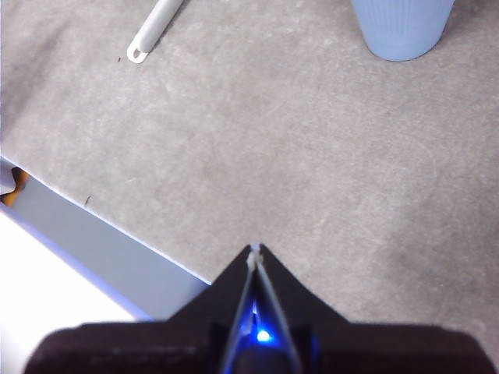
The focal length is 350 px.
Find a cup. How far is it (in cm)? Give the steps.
Location: (401, 29)
Endpoints: (362, 30), (443, 30)
Size in pixels = 443 - 362 = 81 px
Actual size ≈ 5.3 cm
Distance = focal length · actual size / size in pixels = 350 · 5.3 / 81 = 22.9 cm
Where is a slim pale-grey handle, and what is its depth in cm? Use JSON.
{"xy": [146, 35], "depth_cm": 36.3}
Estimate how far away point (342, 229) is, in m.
0.244
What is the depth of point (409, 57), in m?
0.258
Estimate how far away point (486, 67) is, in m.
0.241
